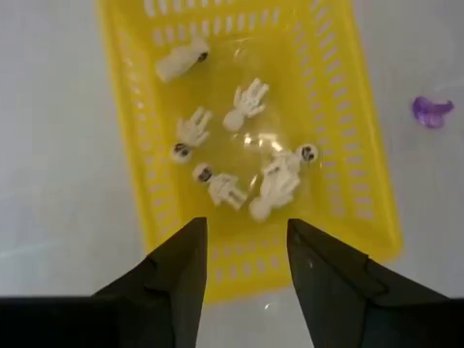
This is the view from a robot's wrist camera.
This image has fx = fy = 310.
Say right or left: where are the gripper jaws relative to the small purple trinket at pixel (428, 111) in the photo?

Left

From the camera's view, does the small purple trinket at pixel (428, 111) sit to the right or to the left of the yellow basket at pixel (296, 34)?

Right

Image question: is the small purple trinket at pixel (428, 111) up or down from the yellow basket at pixel (296, 34)?

Down

